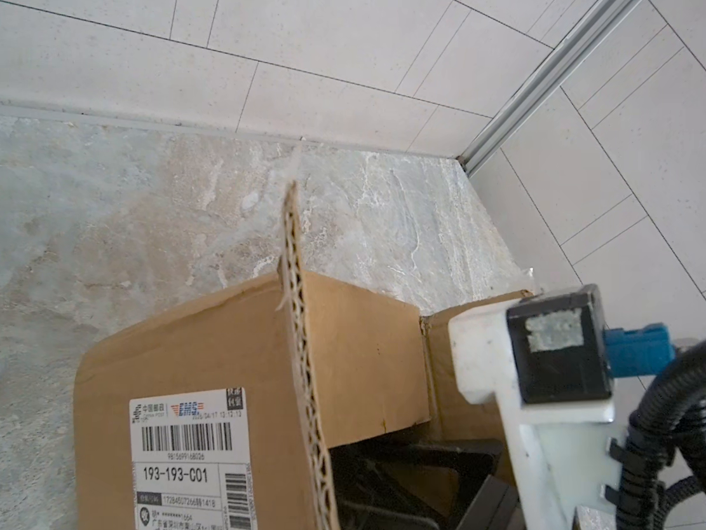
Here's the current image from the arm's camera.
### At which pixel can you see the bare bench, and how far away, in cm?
I can't tell, because I don't see any bare bench.

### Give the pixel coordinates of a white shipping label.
[190, 488]

